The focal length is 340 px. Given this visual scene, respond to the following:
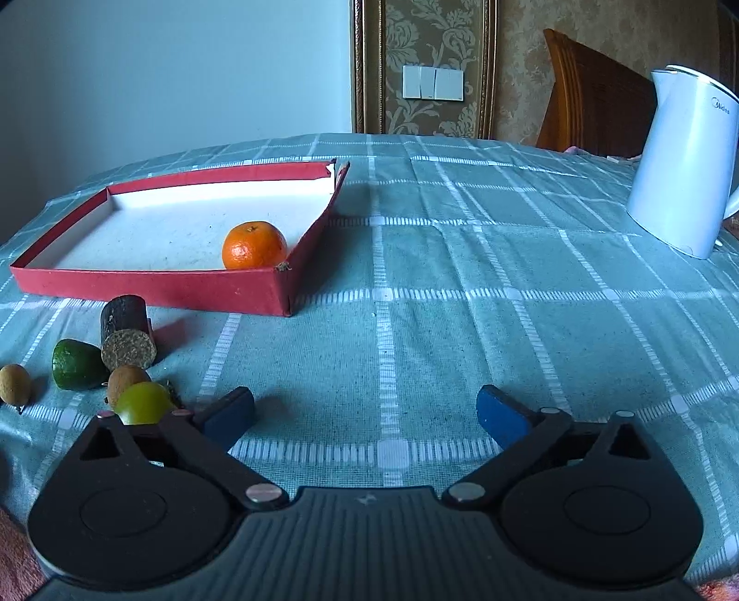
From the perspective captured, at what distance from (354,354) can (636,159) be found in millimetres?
1448

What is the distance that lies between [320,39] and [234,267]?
2.583ft

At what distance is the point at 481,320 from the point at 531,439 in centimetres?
13.3

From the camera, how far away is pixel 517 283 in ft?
0.751

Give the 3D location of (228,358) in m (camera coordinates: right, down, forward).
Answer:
(-0.075, 0.027, 0.177)

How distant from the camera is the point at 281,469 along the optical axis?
0.130m

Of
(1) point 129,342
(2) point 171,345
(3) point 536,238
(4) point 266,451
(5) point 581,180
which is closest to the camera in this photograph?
(4) point 266,451

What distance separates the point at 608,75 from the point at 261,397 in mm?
1421

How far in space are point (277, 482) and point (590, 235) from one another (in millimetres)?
349

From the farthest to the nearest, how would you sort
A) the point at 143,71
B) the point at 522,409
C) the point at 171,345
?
the point at 143,71, the point at 171,345, the point at 522,409

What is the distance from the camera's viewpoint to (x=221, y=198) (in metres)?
0.337

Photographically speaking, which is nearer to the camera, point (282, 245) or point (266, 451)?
point (266, 451)

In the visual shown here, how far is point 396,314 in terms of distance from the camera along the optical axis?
203mm

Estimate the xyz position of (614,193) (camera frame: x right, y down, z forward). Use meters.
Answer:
(0.394, -0.182, 0.421)

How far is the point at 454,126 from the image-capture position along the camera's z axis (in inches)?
32.97

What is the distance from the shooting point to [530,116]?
3.011 ft

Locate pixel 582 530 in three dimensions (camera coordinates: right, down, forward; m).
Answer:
(0.036, 0.036, 0.040)

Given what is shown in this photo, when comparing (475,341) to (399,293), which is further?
(399,293)

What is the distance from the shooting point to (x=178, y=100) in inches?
25.86

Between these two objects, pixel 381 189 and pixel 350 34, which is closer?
pixel 381 189

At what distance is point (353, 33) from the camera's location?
61.3 cm

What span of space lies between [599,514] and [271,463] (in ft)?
0.406

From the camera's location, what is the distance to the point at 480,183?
1.277ft
